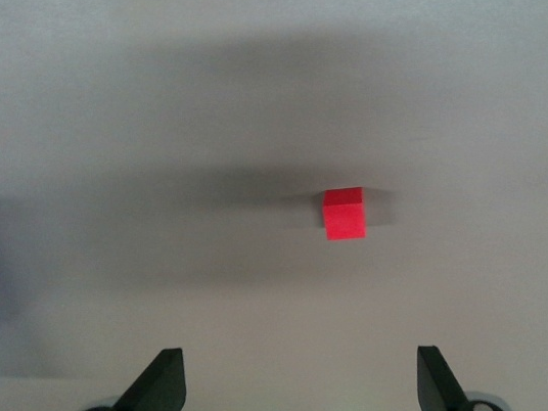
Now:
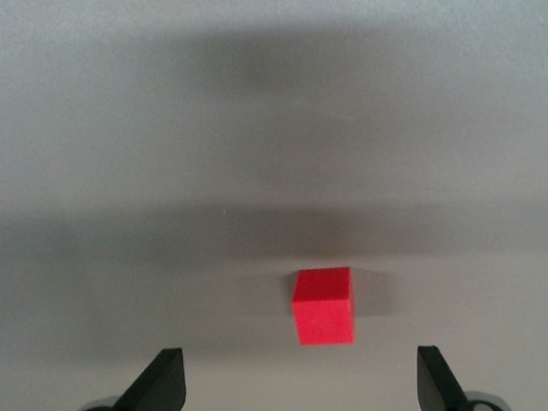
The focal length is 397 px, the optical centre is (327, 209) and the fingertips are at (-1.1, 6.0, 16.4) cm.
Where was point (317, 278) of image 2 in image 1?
[339, 193]
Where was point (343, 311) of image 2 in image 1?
[358, 212]
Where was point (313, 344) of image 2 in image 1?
[336, 239]
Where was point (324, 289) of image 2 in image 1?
[344, 199]
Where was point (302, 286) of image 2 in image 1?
[328, 198]
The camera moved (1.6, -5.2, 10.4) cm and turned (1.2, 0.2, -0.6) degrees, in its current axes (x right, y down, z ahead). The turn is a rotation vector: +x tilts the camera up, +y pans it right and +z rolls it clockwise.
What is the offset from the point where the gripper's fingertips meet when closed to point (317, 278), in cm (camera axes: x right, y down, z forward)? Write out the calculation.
Match in image 1: (339, 193)
Lens distortion: small
With the camera's turn undone = (339, 193) rotated by (-1.2, -0.2, 0.6) degrees = (338, 201)
Disparity in y = 201 − 278 = -77 px
Pixels from centre = 201 − 209 = -8 px
Depth = (focal length × move down − pixels from centre × move ahead) ÷ disparity = (397 × (-5.2) − (-8) × 10.4) ÷ (-77) = (-2064.4 − (-83.2)) ÷ (-77) = -1981.2 ÷ (-77) = 25.7 cm
Right of the camera = (x − centre x) × depth ÷ focal length = (317 − 327) × 25.7 ÷ 397 = -0.6 cm
Down from the camera = (y − centre y) × depth ÷ focal length = (278 − 209) × 25.7 ÷ 397 = 4.5 cm
Offset = (right, down, depth) − fingertips = (-0.6, 4.5, 25.7) − (-1.1, 6.0, 16.4) = (0.5, -1.5, 9.3) cm
If I closed now, would that point be between the fingertips? no
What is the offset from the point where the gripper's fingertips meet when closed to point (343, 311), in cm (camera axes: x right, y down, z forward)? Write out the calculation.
Match in image 1: (358, 212)
Lens distortion: small
With the camera's turn undone = (358, 212) rotated by (-1.2, -0.2, 0.6) degrees = (357, 221)
Disparity in y = 221 − 311 = -90 px
Pixels from centre = 221 − 209 = 12 px
Depth = (focal length × move down − pixels from centre × move ahead) ÷ disparity = (397 × (-5.2) − 12 × 10.4) ÷ (-90) = (-2064.4 − 124.8) ÷ (-90) = -2189.2 ÷ (-90) = 24.3 cm
Right of the camera = (x − centre x) × depth ÷ focal length = (343 − 327) × 24.3 ÷ 397 = 1.0 cm
Down from the camera = (y − centre y) × depth ÷ focal length = (311 − 209) × 24.3 ÷ 397 = 6.2 cm
Offset = (right, down, depth) − fingertips = (1.0, 6.2, 24.3) − (-1.1, 6.0, 16.4) = (2.1, 0.2, 7.9) cm
If I closed now, would that point be between the fingertips? no
